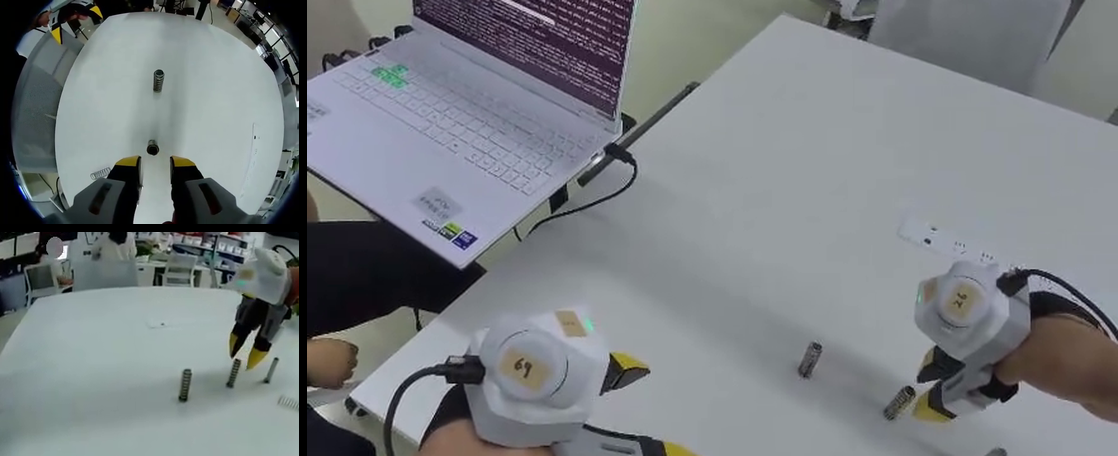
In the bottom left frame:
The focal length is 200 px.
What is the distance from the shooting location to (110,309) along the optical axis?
737 mm

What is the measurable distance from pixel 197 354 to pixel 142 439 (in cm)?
26.4

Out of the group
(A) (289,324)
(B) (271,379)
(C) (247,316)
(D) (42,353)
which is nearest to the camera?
(C) (247,316)

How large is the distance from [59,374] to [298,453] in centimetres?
45.0

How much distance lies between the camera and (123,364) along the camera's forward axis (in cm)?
41.1

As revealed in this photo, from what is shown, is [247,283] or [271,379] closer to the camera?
[247,283]

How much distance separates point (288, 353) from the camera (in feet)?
1.64

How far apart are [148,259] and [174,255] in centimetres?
75.7

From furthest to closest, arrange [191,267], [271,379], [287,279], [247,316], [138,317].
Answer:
[191,267] → [138,317] → [271,379] → [247,316] → [287,279]

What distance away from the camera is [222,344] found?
0.52 meters

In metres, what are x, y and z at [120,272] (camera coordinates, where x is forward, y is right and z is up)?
(1.258, -0.213, 0.475)

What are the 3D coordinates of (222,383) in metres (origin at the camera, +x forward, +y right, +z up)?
(0.360, 0.139, -0.075)

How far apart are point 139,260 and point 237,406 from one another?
357.2 centimetres

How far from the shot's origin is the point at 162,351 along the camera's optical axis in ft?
1.52

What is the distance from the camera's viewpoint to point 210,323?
2.139 ft

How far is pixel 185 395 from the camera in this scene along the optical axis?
12.05 inches

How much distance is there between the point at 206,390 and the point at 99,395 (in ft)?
0.62

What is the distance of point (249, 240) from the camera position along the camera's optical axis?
550.6 cm

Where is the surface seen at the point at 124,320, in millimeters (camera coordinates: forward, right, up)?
(632, -83, 74)

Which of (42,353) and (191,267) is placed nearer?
(42,353)

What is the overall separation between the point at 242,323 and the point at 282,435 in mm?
204

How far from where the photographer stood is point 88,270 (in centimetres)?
115.1

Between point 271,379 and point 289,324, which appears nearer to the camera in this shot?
point 271,379
